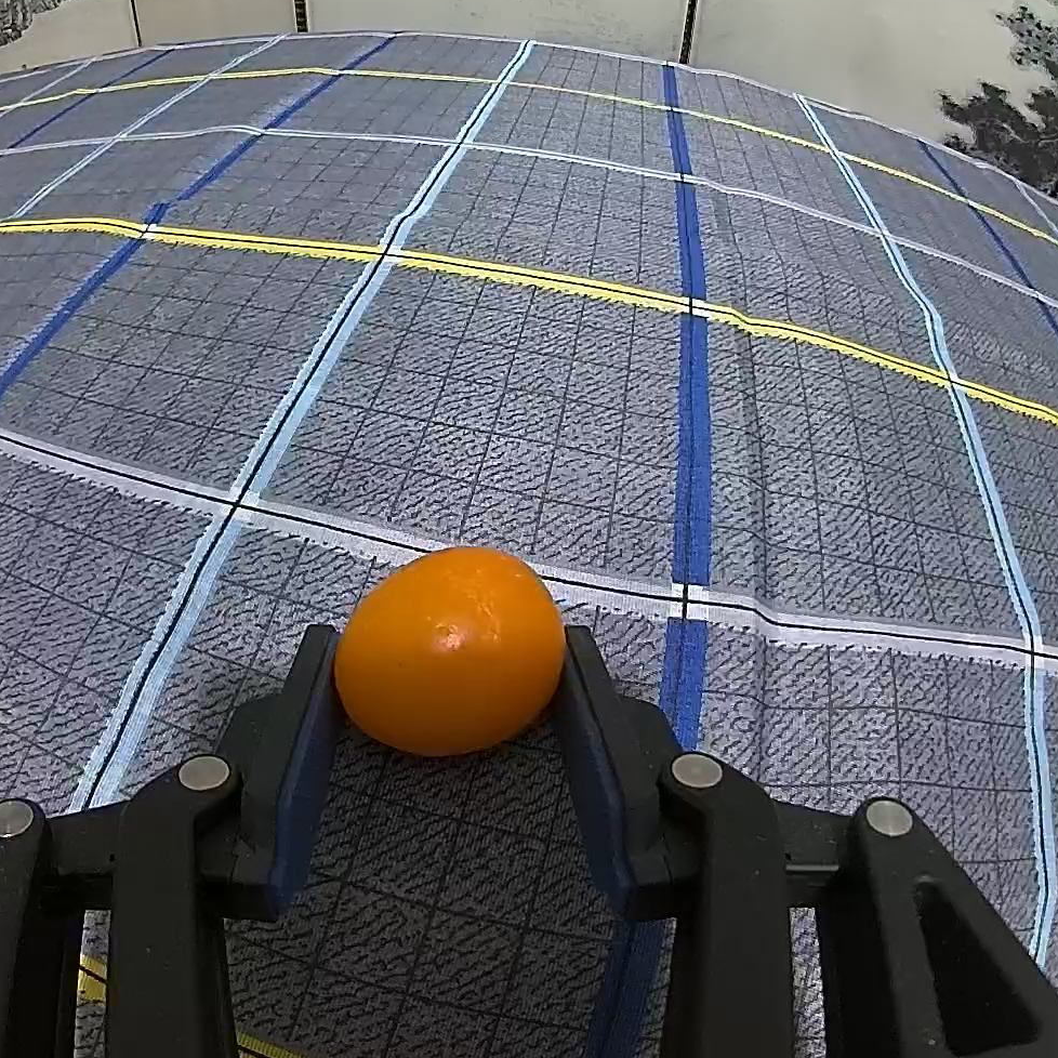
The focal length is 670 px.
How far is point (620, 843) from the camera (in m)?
0.068
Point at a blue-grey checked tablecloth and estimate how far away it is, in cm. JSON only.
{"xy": [558, 349], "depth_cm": 18.4}
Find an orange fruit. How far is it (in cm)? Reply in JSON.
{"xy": [450, 649], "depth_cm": 9.5}
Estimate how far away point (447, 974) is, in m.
0.088
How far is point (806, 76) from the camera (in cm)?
58.0
